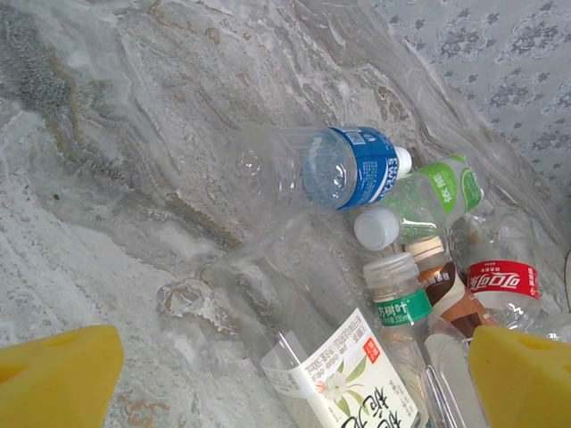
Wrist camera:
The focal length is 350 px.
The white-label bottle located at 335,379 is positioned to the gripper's right.
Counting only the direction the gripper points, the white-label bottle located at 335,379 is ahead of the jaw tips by 0.069 m.
